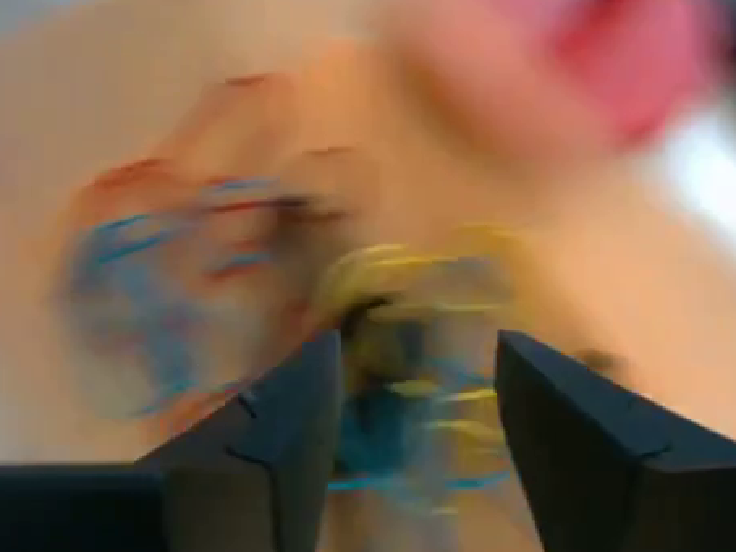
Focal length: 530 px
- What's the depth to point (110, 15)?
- Approximately 0.242 m.
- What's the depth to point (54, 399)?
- Approximately 0.195 m.
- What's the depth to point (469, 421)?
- Approximately 0.199 m.
